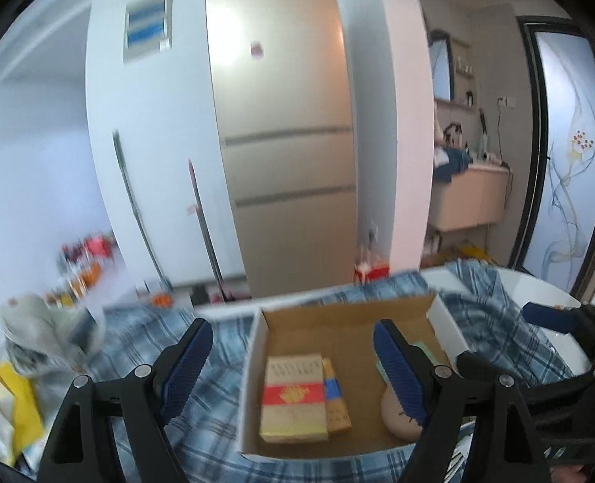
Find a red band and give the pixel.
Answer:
[293, 396]

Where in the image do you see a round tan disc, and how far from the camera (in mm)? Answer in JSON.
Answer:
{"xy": [397, 419], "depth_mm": 169}

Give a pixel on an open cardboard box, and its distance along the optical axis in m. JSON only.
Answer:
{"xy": [333, 317], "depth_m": 0.302}

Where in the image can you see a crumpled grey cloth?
(43, 333)

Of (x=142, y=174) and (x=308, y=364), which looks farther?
(x=142, y=174)

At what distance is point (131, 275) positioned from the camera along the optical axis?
1.513 m

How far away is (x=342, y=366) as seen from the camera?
0.254 m

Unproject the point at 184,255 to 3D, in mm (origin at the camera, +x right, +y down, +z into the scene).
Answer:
(-770, 89, 1540)

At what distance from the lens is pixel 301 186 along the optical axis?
3.154 feet

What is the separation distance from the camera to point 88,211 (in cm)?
223.1

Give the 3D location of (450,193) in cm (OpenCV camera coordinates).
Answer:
(86.4, -28.2, 116.7)

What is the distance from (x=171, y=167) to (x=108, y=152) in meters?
0.484

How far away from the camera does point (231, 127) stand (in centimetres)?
81.0

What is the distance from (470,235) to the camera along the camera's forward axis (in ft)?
6.196

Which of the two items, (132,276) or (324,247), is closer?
(324,247)

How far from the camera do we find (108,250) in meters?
2.268

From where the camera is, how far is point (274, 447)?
6.66 inches

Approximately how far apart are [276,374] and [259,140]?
2.714 ft

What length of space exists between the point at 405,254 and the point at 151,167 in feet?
5.291

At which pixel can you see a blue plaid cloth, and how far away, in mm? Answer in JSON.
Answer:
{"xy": [142, 337], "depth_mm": 273}

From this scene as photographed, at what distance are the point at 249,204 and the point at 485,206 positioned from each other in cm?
150.3

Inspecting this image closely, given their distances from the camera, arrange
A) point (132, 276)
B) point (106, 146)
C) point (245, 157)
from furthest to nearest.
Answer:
point (132, 276)
point (106, 146)
point (245, 157)
